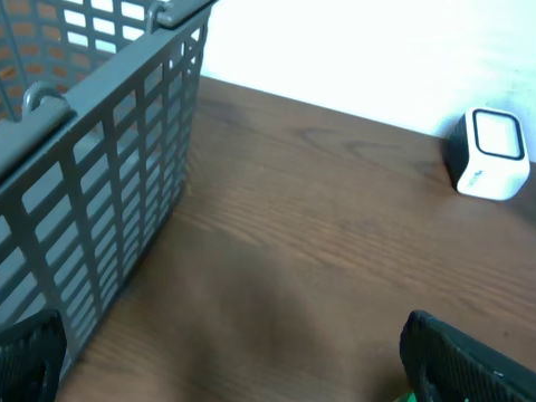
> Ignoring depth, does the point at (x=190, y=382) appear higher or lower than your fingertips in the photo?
In the photo, the point at (x=190, y=382) appears lower than the fingertips.
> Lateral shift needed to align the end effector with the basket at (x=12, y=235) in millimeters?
Just about 90 millimetres to the left.
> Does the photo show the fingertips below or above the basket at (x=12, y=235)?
The fingertips appear below the basket at (x=12, y=235) in the photo.
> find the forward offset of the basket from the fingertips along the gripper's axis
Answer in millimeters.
58 millimetres more.
